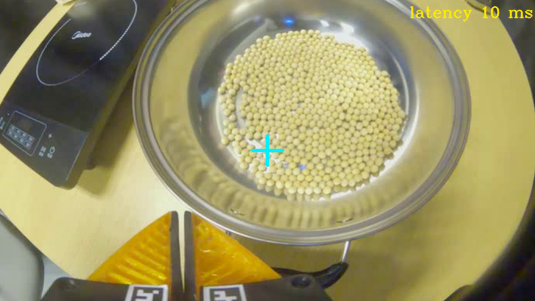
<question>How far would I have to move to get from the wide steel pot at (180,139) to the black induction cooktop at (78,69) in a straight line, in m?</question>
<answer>0.174</answer>
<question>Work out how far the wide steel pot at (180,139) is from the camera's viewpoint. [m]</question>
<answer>0.204</answer>
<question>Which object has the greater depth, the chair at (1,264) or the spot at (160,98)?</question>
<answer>chair at (1,264)</answer>
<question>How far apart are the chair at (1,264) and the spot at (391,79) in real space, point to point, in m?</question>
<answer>1.199</answer>
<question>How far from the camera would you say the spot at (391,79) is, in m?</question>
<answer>0.231</answer>
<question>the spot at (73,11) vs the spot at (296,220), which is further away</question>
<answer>spot at (73,11)</answer>
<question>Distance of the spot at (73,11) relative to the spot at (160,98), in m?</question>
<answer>0.323</answer>
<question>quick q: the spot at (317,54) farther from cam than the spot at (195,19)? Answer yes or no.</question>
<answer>Yes</answer>
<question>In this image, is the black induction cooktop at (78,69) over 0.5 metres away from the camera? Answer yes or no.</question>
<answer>No</answer>
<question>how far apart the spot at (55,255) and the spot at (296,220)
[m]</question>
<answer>0.272</answer>
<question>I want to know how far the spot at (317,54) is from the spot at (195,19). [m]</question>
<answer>0.133</answer>
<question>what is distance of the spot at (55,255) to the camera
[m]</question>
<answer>0.195</answer>
